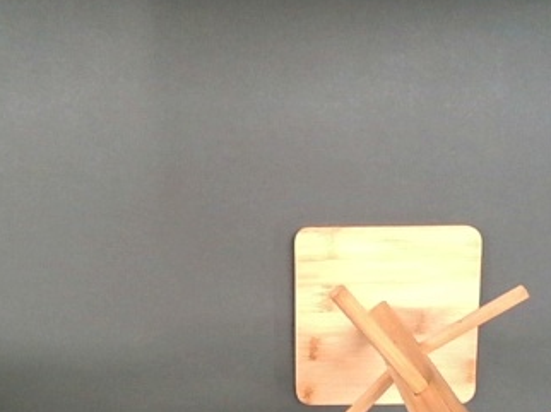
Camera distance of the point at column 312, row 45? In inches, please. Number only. 22.7
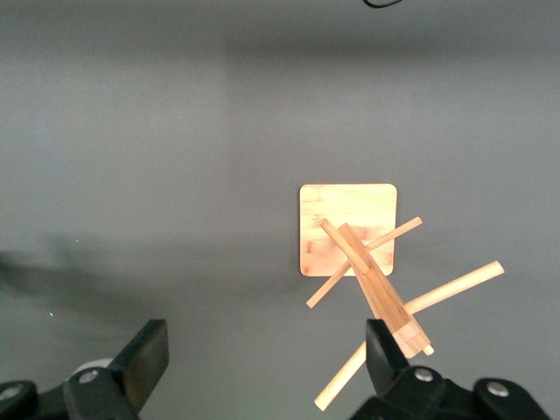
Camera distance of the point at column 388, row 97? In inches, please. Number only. 21.5
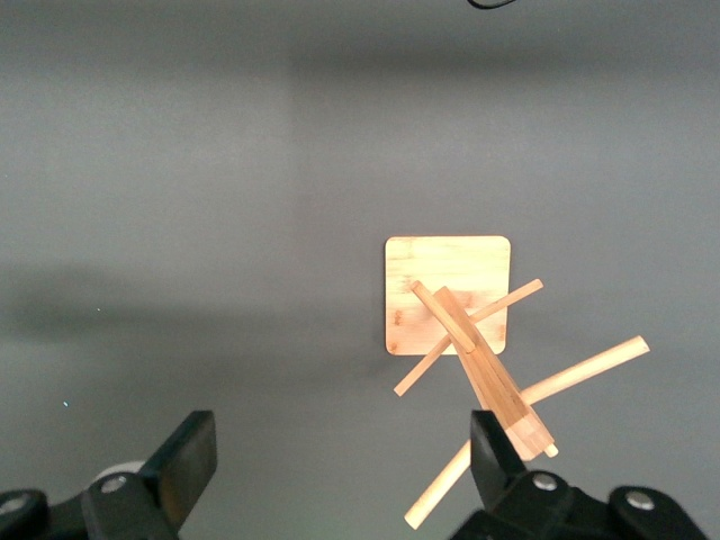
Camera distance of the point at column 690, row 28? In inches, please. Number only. 20.5
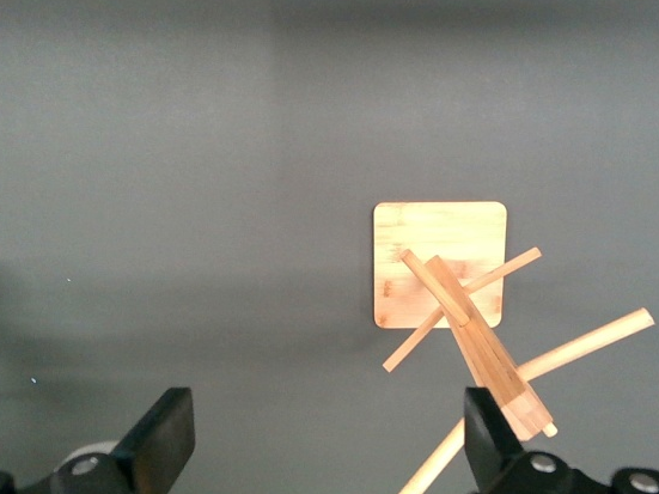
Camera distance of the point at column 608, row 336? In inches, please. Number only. 9.7
